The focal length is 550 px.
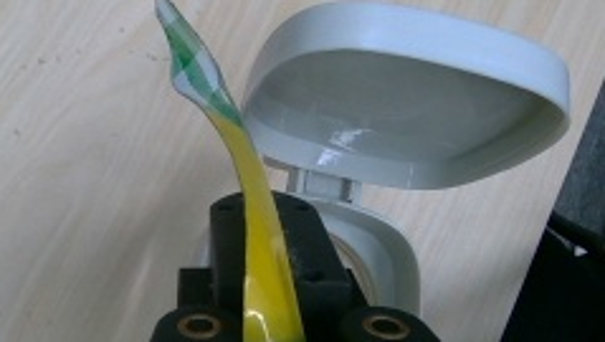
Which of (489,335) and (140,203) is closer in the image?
(140,203)

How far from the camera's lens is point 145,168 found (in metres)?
0.274

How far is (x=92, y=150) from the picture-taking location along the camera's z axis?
26.8 centimetres

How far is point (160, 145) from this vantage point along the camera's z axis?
0.914ft

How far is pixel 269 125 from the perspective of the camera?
6.82 inches

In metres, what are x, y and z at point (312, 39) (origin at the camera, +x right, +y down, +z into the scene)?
(0.001, -0.027, 0.118)

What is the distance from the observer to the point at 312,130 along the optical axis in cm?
17.7

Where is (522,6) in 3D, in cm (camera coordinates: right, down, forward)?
(12.8, -9.7, 35.8)

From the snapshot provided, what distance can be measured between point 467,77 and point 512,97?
0.014m

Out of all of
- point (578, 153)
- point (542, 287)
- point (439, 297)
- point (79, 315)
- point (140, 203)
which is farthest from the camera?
point (578, 153)

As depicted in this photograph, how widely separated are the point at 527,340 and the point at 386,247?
0.253 meters

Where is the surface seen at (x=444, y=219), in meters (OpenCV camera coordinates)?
(0.075, 0.027, 0.314)

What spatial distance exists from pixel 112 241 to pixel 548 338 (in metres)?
0.310

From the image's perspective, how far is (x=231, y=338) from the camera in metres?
0.070

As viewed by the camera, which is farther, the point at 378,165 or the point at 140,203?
the point at 140,203

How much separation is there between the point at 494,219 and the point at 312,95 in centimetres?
19.9

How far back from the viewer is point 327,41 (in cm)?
11.6

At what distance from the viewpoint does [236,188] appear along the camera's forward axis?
284 mm

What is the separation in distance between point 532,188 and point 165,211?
8.12 inches

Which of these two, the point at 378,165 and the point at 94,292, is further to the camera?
the point at 94,292

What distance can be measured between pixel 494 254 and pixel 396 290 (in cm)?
14.1

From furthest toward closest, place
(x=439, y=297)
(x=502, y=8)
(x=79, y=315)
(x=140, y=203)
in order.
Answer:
(x=502, y=8) → (x=439, y=297) → (x=140, y=203) → (x=79, y=315)

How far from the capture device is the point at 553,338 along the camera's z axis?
0.407m
